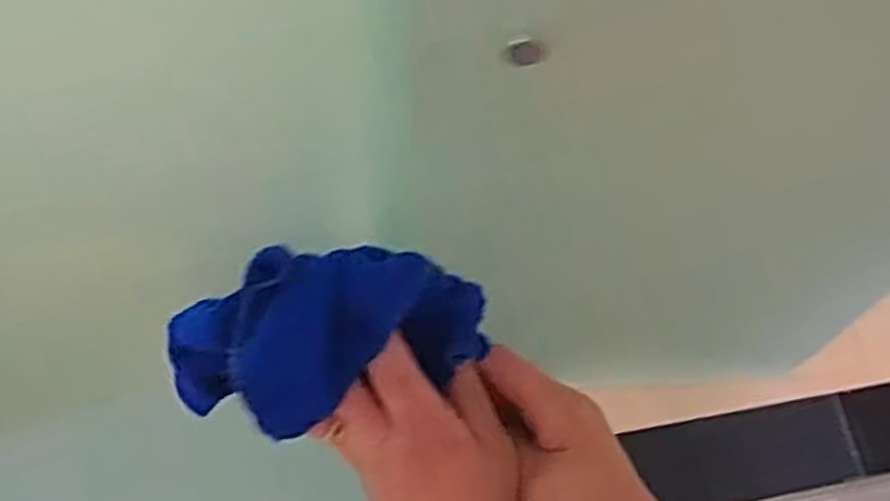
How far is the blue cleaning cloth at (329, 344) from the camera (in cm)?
34.1
